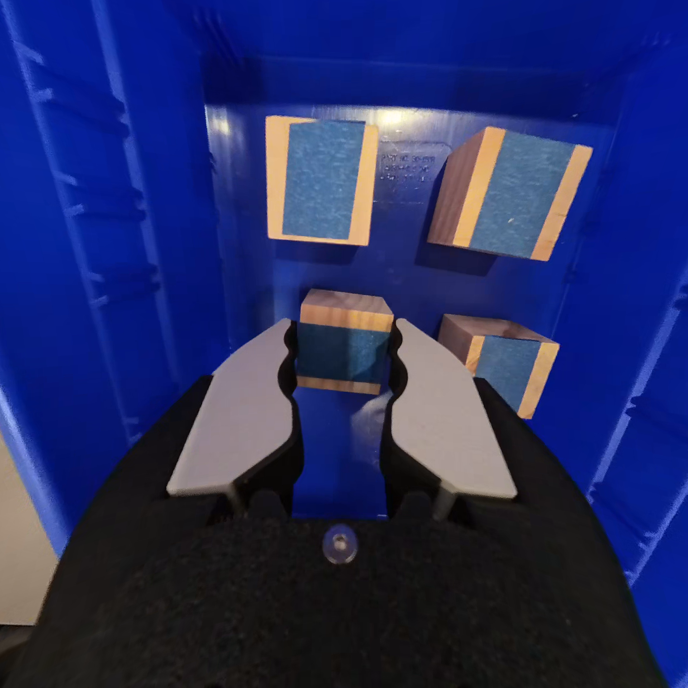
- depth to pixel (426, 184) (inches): 5
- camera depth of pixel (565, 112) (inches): 5
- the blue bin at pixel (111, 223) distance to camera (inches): 3
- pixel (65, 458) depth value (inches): 3
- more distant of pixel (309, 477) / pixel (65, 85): pixel (309, 477)
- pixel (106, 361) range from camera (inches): 3
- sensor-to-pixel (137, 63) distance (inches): 4
